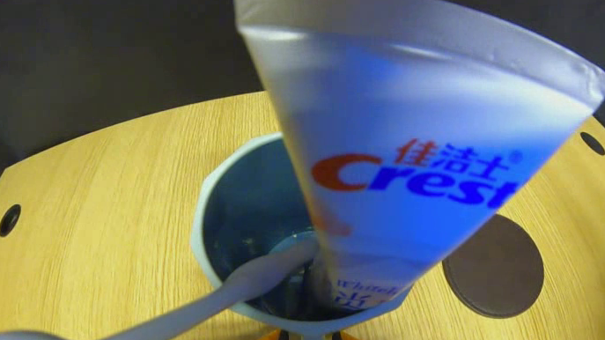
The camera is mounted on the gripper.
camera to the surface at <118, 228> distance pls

0.241 meters

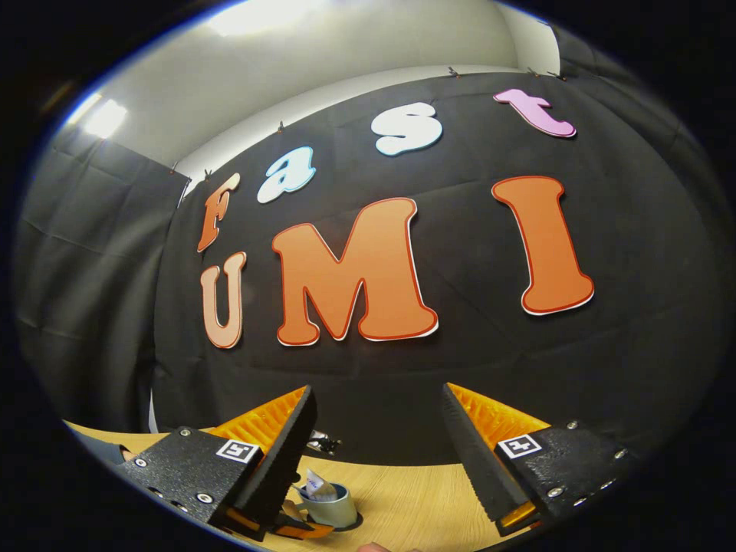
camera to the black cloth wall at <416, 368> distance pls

0.381 meters

